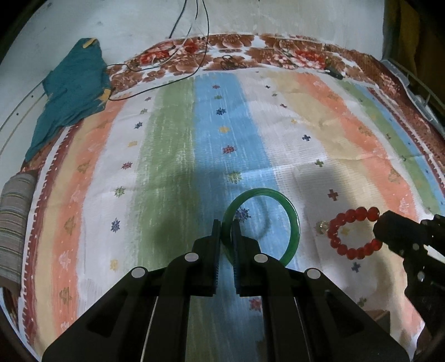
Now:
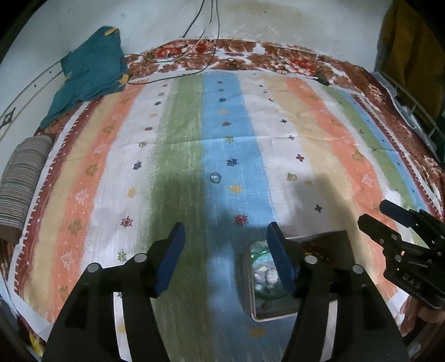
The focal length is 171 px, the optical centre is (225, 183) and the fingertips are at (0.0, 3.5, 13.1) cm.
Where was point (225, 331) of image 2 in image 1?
out of view
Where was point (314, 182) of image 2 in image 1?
[351, 230]
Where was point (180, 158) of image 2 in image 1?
[169, 213]
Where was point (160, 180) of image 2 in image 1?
[144, 251]
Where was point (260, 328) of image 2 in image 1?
out of view
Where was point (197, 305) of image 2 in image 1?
out of view
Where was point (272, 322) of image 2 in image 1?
out of view
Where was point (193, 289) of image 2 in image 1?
out of view
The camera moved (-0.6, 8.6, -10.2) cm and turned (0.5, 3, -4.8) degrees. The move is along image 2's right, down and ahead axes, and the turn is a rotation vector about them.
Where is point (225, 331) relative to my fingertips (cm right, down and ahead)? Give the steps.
Same point in image 1: out of view, so can't triangulate
Depth by eye ≈ 15.9 cm
Right of the camera ≈ 0.1 cm
Down from the camera ≈ 18.9 cm
Offset = (right, down, depth) − fingertips = (0.1, 18.9, 15.9) − (0.0, 3.5, 13.1) = (0.1, 15.4, 2.8) cm
Would the fingertips close on that exact spot? no
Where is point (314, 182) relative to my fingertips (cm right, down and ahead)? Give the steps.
Same point in image 1: (351, 230)
Lens distortion: too large to triangulate
Depth by eye ≈ 30.0 cm
Right of the camera ≈ 17.1 cm
Down from the camera ≈ -0.2 cm
Offset = (right, down, depth) − fingertips = (17.1, -0.2, 30.0) − (0.0, 3.5, 13.1) = (17.1, -3.7, 16.9) cm
Would the fingertips close on that exact spot? no
